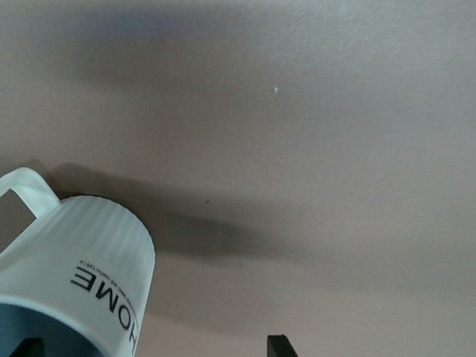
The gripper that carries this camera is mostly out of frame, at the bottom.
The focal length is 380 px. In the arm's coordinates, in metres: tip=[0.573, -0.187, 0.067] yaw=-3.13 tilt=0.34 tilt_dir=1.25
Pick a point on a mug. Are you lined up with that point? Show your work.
Mug: pixel (69, 283)
Where the gripper would land: (176, 250)
Offset right in the picture ≈ -0.035 m
Offset up in the picture ≈ 0.028 m (measured in the arm's xy plane; from this camera angle, the point appears below the landing spot)
Picture right, in the arm's axes = (cos(yaw), sin(yaw)) = (cos(-3.13), sin(-3.13)) = (-1.000, -0.012)
Picture up, in the arm's axes = (-sin(yaw), cos(yaw)) = (0.012, -1.000)
Move = offset right · picture right + offset up · picture up = -0.035 · (-1.000, -0.012) + 0.028 · (0.012, -1.000) = (0.035, -0.028) m
New position = tip + move = (0.573, -0.187) + (0.035, -0.028) = (0.608, -0.215) m
Distance to move = √(0.035² + (-0.028)²) = 0.045 m
Lined up (within 0.02 m)? 0.045 ≥ 0.02, so no
